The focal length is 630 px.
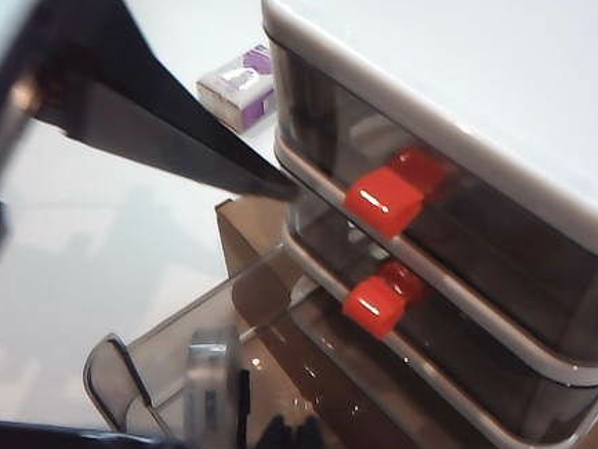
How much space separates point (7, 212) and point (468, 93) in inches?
15.53

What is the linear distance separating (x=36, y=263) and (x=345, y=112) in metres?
0.321

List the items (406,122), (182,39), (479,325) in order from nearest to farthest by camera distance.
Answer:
(406,122), (479,325), (182,39)

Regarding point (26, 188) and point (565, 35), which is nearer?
point (565, 35)

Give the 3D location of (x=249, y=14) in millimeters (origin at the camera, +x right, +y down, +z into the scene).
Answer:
(-49, -207, 618)

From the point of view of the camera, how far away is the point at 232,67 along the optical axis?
0.517 metres

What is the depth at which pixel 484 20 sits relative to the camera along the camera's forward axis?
0.525 ft

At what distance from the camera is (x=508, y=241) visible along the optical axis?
0.142 metres

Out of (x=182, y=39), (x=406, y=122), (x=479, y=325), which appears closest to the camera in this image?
(x=406, y=122)

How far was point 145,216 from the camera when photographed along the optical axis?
0.446 meters

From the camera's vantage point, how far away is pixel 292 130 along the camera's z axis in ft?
0.616

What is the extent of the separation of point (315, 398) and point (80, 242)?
0.201 metres

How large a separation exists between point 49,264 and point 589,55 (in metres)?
0.364

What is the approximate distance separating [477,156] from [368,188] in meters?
0.032

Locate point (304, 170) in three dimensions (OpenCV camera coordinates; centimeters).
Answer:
(0.2, -1.6, 19.1)

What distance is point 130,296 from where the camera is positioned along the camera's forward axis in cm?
40.2

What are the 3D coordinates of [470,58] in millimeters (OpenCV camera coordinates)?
(42, -40, 148)

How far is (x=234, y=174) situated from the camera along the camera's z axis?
0.678ft

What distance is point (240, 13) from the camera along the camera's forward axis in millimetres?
620

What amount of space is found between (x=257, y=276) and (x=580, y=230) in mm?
203

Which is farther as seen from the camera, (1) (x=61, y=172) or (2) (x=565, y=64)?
(1) (x=61, y=172)

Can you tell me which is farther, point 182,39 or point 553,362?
point 182,39

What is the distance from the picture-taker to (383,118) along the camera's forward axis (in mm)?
152
